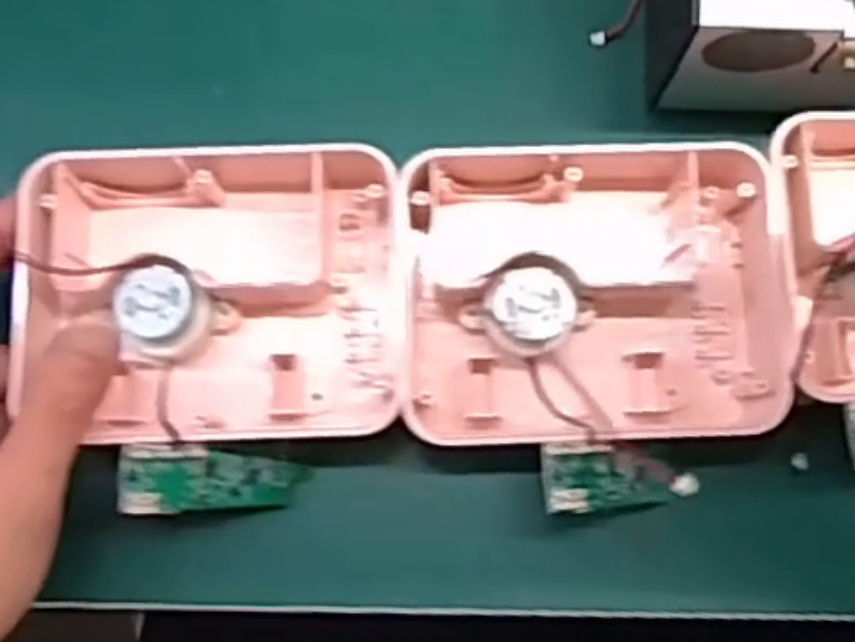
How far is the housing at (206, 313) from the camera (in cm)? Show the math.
Opposite edges: (12, 296), (406, 296)
Real size ≈ 13.8 cm
Size in the image = 406 - 12 = 394 px
Focal length ≈ 1080 px
Depth = focal length × real size / size in the image = 1080 × 13.8 / 394 = 37.8 cm
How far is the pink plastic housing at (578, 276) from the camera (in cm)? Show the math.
Opposite edges: (408, 299), (797, 301)
Real size ≈ 13.4 cm
Size in the image = √((797 - 408)² + (301 - 299)²) = 389 px
Depth = focal length × real size / size in the image = 1080 × 13.4 / 389 = 37.2 cm
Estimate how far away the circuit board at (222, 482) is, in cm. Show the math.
Opposite edges: (115, 481), (303, 481)
Real size ≈ 6.3 cm
Size in the image = 303 - 115 = 188 px
Depth = focal length × real size / size in the image = 1080 × 6.3 / 188 = 36.2 cm
